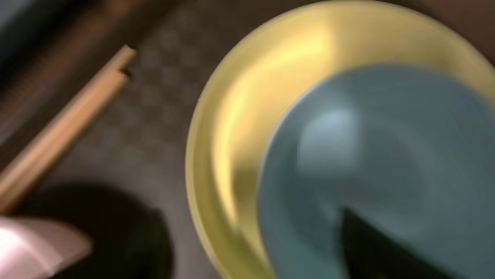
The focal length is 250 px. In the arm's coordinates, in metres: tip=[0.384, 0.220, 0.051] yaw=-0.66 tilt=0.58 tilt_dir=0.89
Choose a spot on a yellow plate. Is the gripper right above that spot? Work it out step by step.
Yellow plate: at (329, 38)
Going straight down, the gripper lands at: (244, 211)
Offset right in the image ≈ 0.052 m
Offset up in the image ≈ 0.105 m
Image right, in the arm's axes = (cos(yaw), sin(yaw)) = (cos(-0.66), sin(-0.66)) = (0.790, -0.613)
Image up, in the arm's axes = (-sin(yaw), cos(yaw)) = (0.613, 0.790)
Move = offset right × image right + offset up × image up = 0.052 × (0.790, -0.613) + 0.105 × (0.613, 0.790) = (0.105, 0.051) m
Target = tip + move = (0.384, 0.220) + (0.105, 0.051) = (0.489, 0.271) m
Distance to move = √(0.105² + 0.051²) = 0.117 m
Lined up (within 0.02 m)? 0.117 ≥ 0.02, so no
